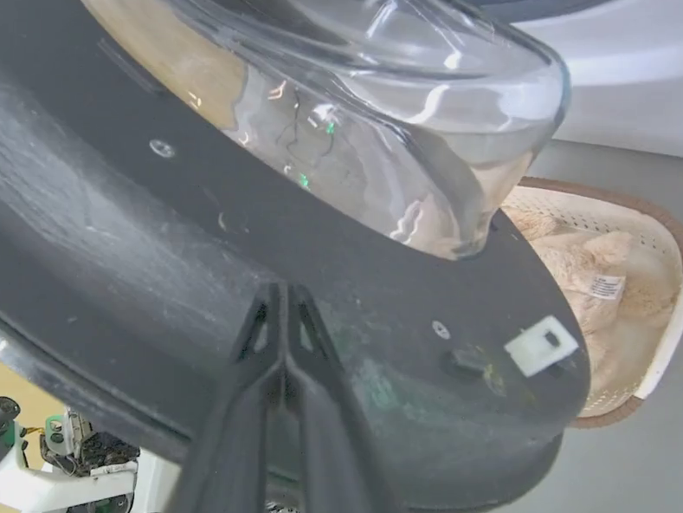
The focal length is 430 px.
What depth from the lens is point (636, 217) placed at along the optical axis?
453 mm

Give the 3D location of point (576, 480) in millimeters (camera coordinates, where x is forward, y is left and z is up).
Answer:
(564, -290, -280)

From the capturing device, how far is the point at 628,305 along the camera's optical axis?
496 millimetres

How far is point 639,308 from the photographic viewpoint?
1.572 ft

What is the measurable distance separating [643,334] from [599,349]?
0.054 metres

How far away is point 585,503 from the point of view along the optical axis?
1.815 ft

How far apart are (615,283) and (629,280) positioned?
14 millimetres

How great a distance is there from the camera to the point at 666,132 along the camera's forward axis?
47.1 cm

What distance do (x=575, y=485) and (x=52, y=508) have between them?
585mm

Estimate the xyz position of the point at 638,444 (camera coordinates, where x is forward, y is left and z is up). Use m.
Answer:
(0.532, -0.341, -0.218)

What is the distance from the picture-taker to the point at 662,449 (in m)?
0.518

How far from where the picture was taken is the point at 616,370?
454 millimetres

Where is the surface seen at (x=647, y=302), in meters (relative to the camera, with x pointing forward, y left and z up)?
(0.462, -0.298, -0.046)

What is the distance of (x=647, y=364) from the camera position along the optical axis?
0.407 meters

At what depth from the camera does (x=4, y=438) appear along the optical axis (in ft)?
0.825
